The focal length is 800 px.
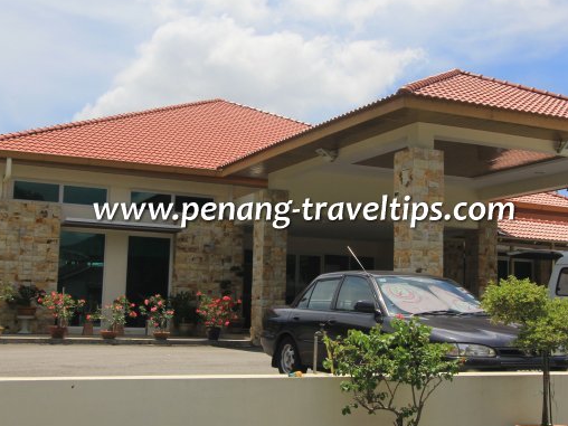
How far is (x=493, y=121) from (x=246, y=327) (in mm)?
9897

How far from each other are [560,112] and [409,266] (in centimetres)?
426

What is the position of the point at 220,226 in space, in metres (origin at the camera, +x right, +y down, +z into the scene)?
(-1.68, 0.36, 21.27)

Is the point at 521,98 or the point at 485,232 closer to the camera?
the point at 521,98

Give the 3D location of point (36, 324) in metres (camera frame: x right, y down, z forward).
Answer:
(-5.87, 2.65, 19.08)

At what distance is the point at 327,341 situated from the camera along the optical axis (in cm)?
662

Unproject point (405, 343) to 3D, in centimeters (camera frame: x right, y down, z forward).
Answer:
(96, 103, 627)

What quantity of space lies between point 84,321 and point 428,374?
14.9 meters

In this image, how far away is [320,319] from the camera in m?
10.2

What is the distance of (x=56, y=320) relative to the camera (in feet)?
62.2

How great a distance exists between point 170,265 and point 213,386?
49.8ft

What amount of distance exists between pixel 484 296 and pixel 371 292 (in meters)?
2.44

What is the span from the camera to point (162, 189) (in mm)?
20774

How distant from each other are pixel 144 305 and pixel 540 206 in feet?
54.2

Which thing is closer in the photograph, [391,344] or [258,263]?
[391,344]

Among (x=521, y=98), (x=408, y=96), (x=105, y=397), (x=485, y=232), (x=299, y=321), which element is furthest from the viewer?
(x=485, y=232)

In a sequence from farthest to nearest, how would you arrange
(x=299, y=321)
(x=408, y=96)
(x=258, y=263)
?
(x=258, y=263)
(x=408, y=96)
(x=299, y=321)

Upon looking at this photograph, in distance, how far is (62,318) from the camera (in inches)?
721

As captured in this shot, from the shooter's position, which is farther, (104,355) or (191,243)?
(191,243)

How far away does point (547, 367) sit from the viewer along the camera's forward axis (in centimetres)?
697

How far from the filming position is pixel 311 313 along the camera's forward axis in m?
10.5

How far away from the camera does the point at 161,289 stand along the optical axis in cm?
2074

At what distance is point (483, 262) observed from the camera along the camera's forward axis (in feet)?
75.6
